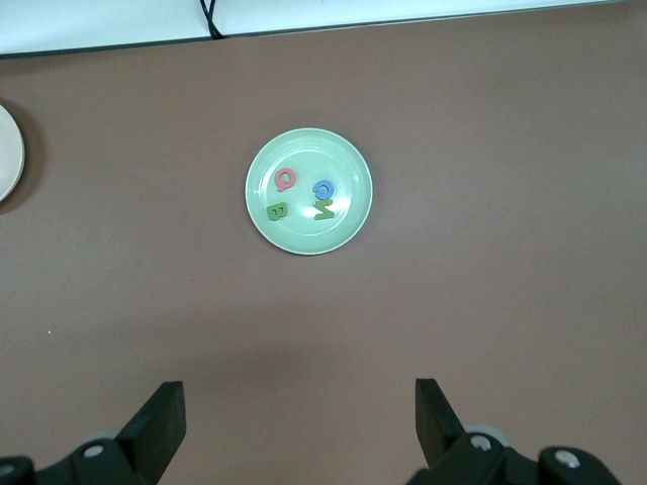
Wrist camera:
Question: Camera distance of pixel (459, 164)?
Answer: It's roughly 63.3 cm from the lens.

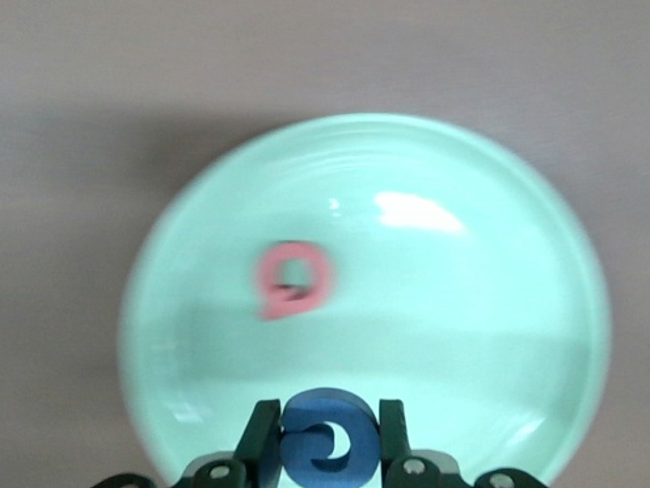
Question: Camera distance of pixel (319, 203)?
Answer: It's roughly 21.3 cm from the lens.

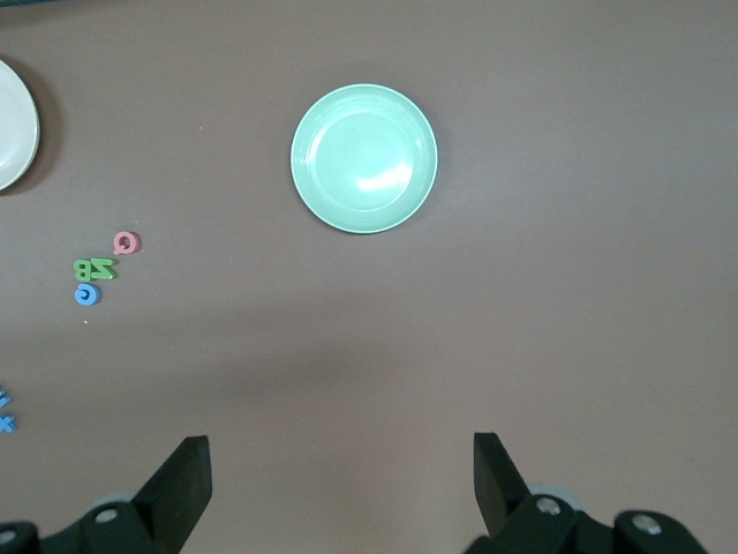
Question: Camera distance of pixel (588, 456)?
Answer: It's roughly 65.5 cm from the lens.

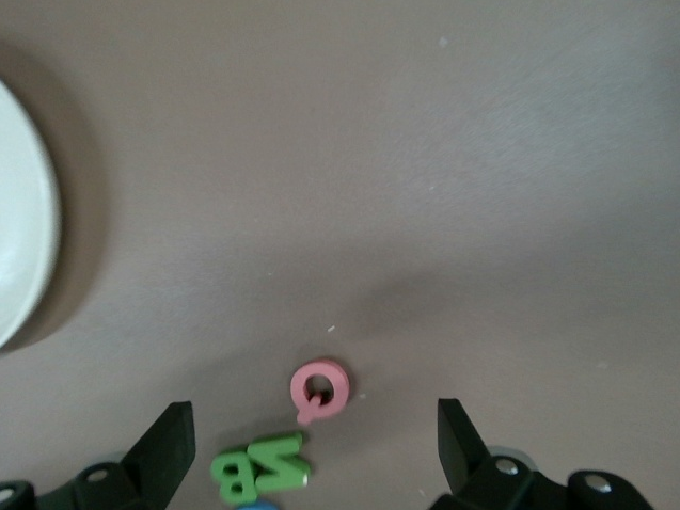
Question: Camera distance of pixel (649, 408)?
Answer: It's roughly 21.5 cm from the lens.

